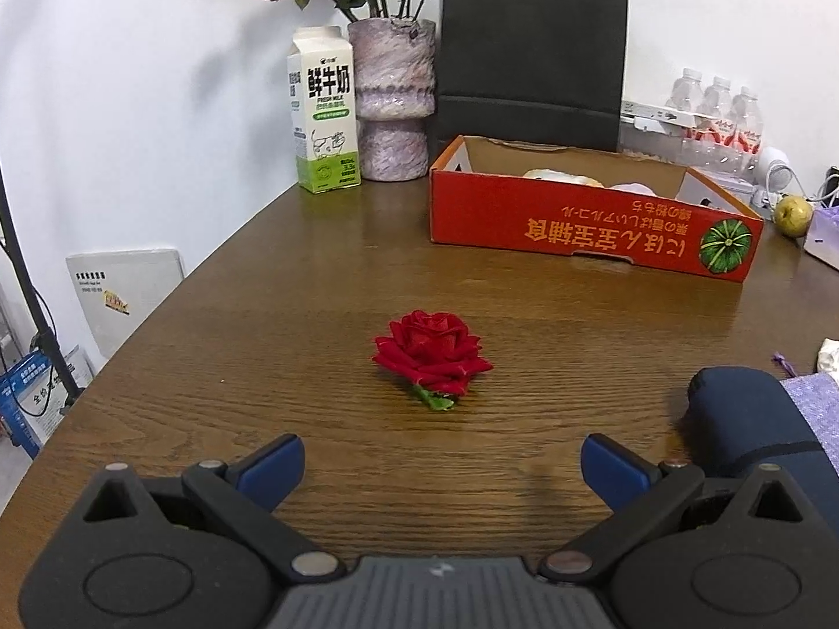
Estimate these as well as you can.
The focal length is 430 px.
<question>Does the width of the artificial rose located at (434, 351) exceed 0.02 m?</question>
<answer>Yes</answer>
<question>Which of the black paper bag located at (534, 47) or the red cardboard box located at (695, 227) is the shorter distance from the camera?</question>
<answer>The red cardboard box is closer to the camera.</answer>
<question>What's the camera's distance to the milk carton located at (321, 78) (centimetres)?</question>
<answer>47.1 cm.</answer>
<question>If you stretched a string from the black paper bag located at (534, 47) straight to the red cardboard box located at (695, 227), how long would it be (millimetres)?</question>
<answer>330 mm or so.</answer>
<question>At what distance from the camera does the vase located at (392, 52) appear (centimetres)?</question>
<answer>47.9 cm, roughly.</answer>
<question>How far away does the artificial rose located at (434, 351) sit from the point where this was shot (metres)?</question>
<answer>Estimated at 0.215 m.</answer>
